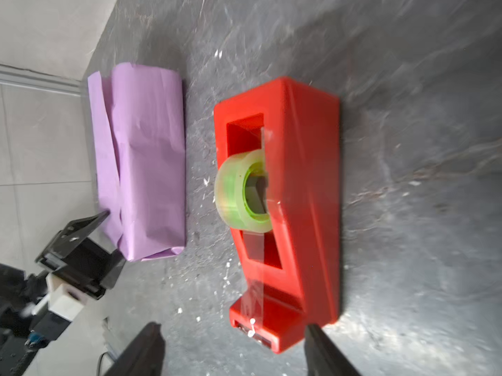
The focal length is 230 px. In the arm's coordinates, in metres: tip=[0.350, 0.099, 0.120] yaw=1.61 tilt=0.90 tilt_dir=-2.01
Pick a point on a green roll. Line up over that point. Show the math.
Green roll: pixel (240, 182)
Going straight down, the gripper lands at: (324, 276)
Offset right in the image ≈ -0.025 m
Offset up in the image ≈ 0.057 m
Image right, in the arm's axes = (cos(yaw), sin(yaw)) = (cos(1.61), sin(1.61)) = (-0.039, 0.999)
Image up, in the arm's axes = (-sin(yaw), cos(yaw)) = (-0.999, -0.039)
Move = offset right × image right + offset up × image up = -0.025 × (-0.039, 0.999) + 0.057 × (-0.999, -0.039) = (-0.056, -0.027) m
Target = tip + move = (0.350, 0.099) + (-0.056, -0.027) = (0.294, 0.072) m
Distance to move = √((-0.056)² + (-0.027)²) = 0.062 m
Already lined up (within 0.02 m)? 0.062 ≥ 0.02, so no
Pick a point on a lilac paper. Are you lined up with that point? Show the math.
Lilac paper: pixel (136, 98)
Going straight down, the gripper lands at: (324, 276)
Offset right in the image ≈ -0.196 m
Offset up in the image ≈ 0.138 m
Image right, in the arm's axes = (cos(yaw), sin(yaw)) = (cos(1.61), sin(1.61)) = (-0.039, 0.999)
Image up, in the arm's axes = (-sin(yaw), cos(yaw)) = (-0.999, -0.039)
Move = offset right × image right + offset up × image up = -0.196 × (-0.039, 0.999) + 0.138 × (-0.999, -0.039) = (-0.130, -0.201) m
Target = tip + move = (0.350, 0.099) + (-0.130, -0.201) = (0.220, -0.102) m
Distance to move = √((-0.130)² + (-0.201)²) = 0.239 m
Lined up (within 0.02 m)? 0.239 ≥ 0.02, so no
